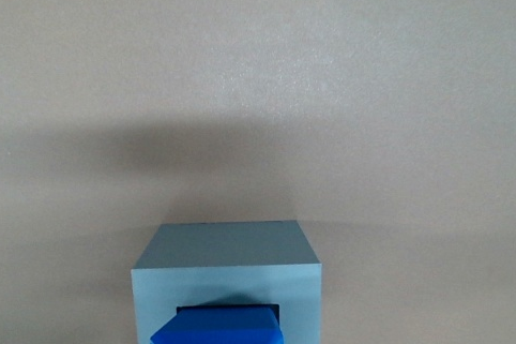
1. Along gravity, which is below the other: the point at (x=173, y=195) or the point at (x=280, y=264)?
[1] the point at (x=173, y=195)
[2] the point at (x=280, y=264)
1
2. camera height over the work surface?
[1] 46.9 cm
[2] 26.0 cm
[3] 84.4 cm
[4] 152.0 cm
2
